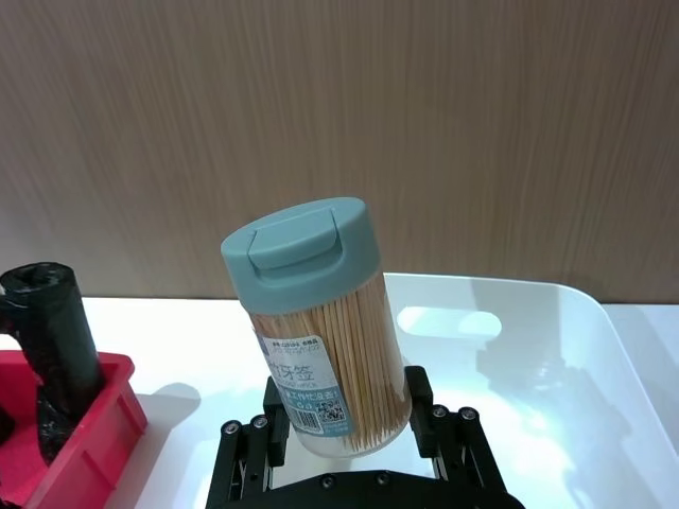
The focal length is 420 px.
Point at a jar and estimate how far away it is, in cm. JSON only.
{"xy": [302, 264], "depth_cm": 10.8}
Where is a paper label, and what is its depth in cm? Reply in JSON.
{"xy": [298, 361], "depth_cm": 11.8}
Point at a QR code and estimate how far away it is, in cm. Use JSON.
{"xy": [331, 413], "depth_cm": 12.6}
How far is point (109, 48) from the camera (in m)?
0.363
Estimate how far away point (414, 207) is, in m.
0.411
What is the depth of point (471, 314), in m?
0.320
